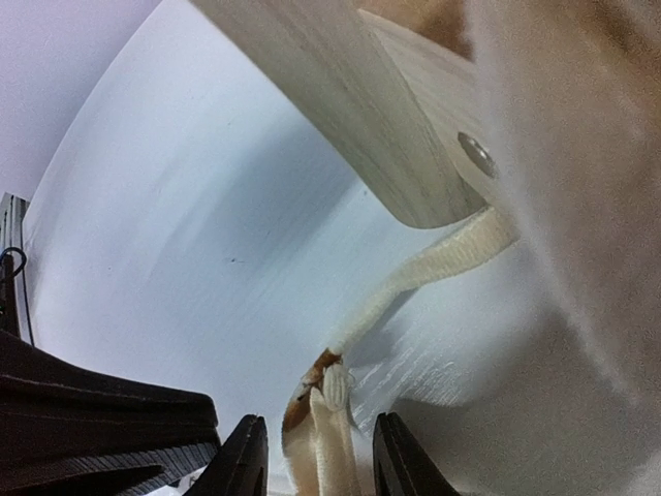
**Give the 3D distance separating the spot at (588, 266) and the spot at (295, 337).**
9.5 cm.

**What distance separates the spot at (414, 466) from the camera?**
6.5 cm.

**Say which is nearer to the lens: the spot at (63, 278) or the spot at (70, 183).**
The spot at (63, 278).

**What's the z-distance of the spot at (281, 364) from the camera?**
11.9 cm.

